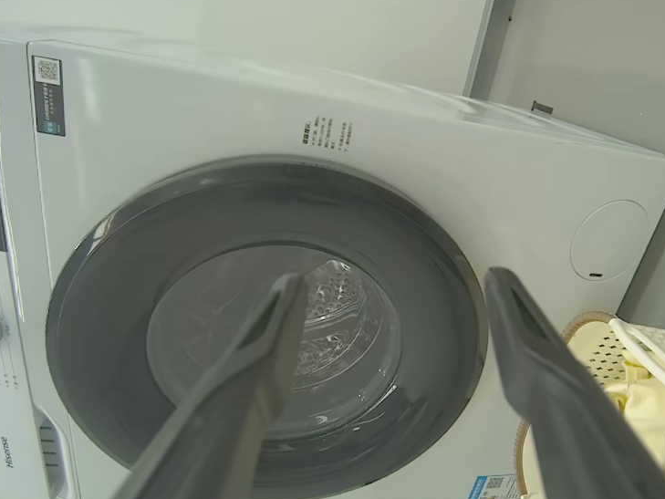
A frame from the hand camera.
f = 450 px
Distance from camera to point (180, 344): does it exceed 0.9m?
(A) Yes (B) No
B
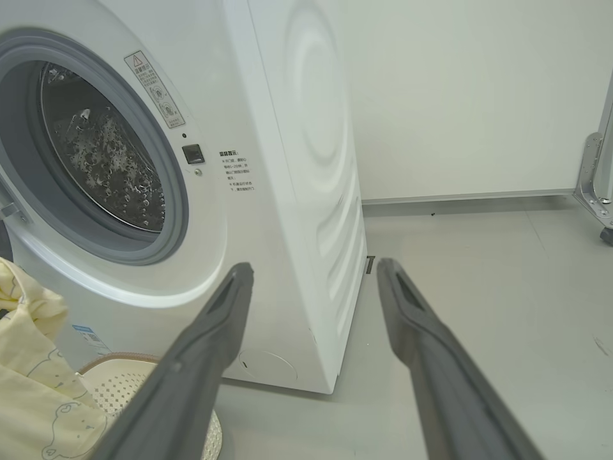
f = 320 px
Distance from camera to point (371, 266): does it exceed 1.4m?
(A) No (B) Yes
A
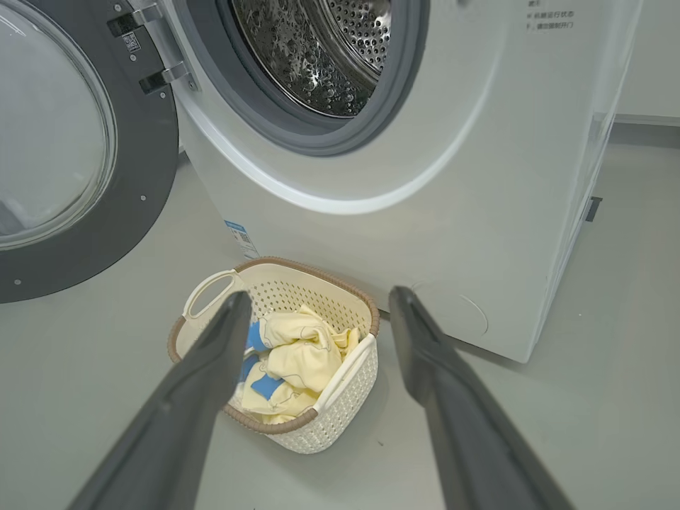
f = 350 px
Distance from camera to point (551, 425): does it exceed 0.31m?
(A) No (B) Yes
B
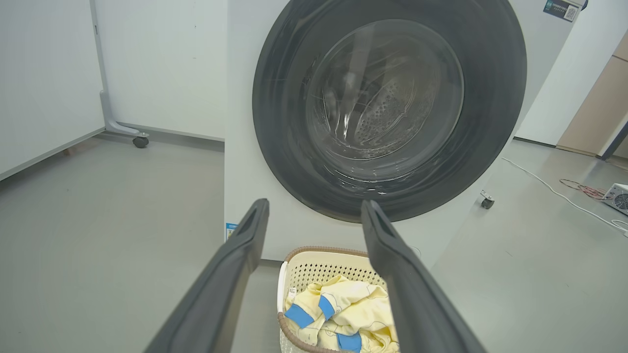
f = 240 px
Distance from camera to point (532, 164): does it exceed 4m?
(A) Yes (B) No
B
